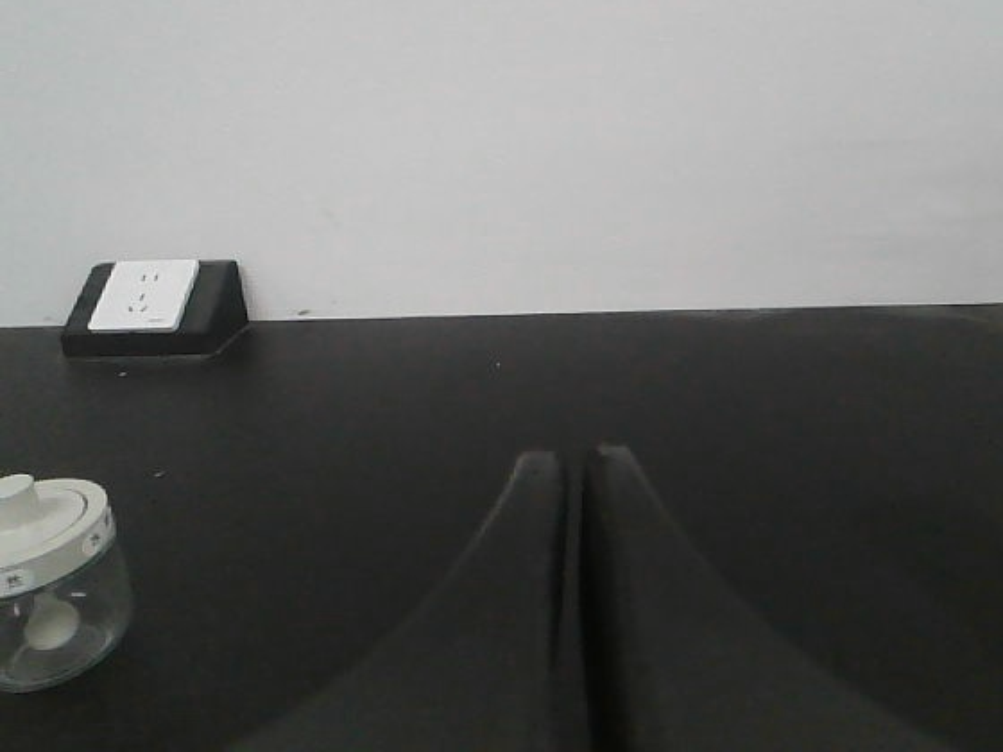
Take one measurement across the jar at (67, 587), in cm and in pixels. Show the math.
True size ≈ 9.9 cm
Opposite edges: (67, 478), (67, 681)
Size in the image = 681 - 478 = 203 px
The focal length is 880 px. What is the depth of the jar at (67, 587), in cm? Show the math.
Depth = focal length · true size / size in the image = 880 · 9.9 / 203 = 42.9 cm
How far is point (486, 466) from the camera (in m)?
0.62
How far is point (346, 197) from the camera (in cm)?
87.8
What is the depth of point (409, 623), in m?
0.08
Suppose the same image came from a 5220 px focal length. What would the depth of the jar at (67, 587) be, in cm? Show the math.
Depth = focal length · true size / size in the image = 5220 · 9.9 / 203 = 254.6 cm
